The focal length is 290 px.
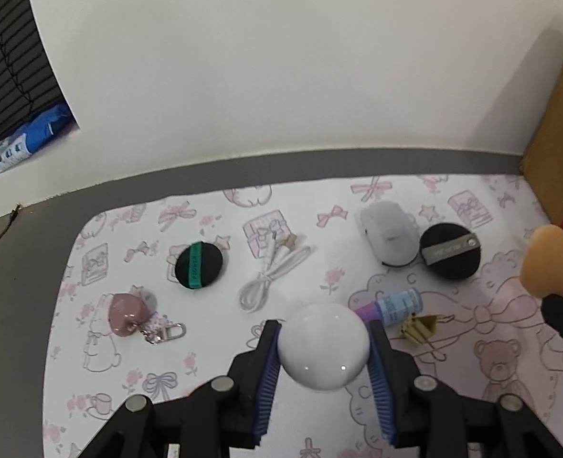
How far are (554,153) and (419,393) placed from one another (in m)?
0.308

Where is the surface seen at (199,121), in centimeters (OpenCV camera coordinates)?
(-8.6, -11.0, 28.0)

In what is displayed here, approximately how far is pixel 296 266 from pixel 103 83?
0.858 ft

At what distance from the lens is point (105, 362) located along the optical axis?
0.195 m

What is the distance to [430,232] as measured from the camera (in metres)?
0.218

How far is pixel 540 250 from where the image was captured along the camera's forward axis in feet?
0.369

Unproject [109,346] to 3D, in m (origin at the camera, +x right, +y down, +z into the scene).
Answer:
(-0.150, 0.094, 0.204)

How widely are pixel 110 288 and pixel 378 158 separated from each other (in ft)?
0.977

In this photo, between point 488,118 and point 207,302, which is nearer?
point 207,302

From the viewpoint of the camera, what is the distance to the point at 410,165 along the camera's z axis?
0.283m

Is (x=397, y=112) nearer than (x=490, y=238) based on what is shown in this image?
No

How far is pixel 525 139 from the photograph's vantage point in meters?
0.266

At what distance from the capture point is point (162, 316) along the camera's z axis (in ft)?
0.705

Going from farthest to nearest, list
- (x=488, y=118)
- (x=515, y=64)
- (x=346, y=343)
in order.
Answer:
1. (x=488, y=118)
2. (x=515, y=64)
3. (x=346, y=343)

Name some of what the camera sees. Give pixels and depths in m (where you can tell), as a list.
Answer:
- pink-blue tube [391, 307]: 0.178 m
- blue packet [28, 139]
- patterned mat [209, 362]: 0.190 m
- black-green puff [198, 264]: 0.224 m
- gold binder clip [422, 328]: 0.158 m
- pink keychain [128, 314]: 0.199 m

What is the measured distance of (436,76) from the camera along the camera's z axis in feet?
0.745

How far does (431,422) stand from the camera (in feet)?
0.167

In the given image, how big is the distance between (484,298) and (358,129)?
0.675 feet
